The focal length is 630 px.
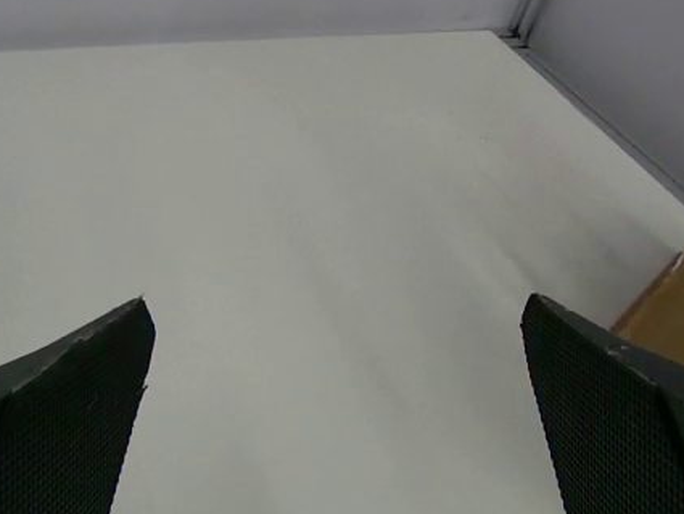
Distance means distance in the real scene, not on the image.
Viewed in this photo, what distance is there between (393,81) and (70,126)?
14.40 inches

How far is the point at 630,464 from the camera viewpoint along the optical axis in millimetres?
93

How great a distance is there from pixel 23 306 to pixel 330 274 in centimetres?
22.5

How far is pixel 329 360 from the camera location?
455mm

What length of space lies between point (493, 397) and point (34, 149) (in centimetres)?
43.0

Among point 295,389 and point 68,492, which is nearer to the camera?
point 68,492

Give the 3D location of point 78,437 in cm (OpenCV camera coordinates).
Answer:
(-4.6, 3.1, 11.0)

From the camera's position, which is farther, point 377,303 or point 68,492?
point 377,303

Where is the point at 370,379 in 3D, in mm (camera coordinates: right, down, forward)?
(21, 87, 452)

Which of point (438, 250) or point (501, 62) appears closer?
point (438, 250)

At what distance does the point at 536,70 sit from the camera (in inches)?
35.13

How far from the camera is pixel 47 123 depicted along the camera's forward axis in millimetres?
562

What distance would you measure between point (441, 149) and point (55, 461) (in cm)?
60.4

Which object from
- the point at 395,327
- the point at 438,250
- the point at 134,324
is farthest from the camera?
the point at 438,250

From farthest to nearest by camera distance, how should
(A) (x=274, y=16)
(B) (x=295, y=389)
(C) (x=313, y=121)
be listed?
(A) (x=274, y=16) → (C) (x=313, y=121) → (B) (x=295, y=389)

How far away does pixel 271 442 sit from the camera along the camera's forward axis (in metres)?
0.404

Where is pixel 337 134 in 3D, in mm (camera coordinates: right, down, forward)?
(-5, -126, 644)

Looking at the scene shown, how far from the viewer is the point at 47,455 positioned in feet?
0.324

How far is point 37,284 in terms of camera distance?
445mm

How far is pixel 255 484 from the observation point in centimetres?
38.3

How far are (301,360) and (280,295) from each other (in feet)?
0.193

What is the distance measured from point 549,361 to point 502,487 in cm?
32.3

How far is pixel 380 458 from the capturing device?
16.22 inches
